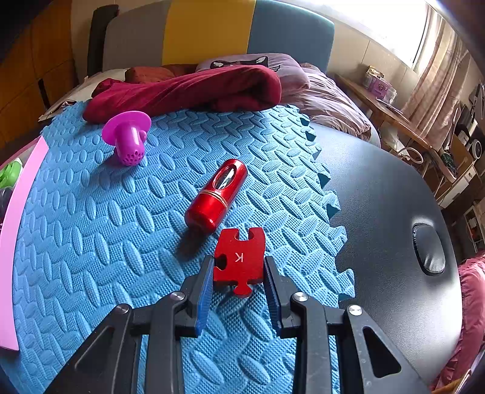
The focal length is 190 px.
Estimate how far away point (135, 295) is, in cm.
10.7
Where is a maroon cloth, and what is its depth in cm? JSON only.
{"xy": [238, 88], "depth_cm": 20.6}
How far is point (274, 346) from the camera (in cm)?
10.2
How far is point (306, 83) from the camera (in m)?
0.364
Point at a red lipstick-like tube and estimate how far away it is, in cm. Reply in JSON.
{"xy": [208, 209], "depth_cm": 12.7}
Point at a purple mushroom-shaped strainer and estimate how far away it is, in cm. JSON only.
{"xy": [125, 131], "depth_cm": 14.8}
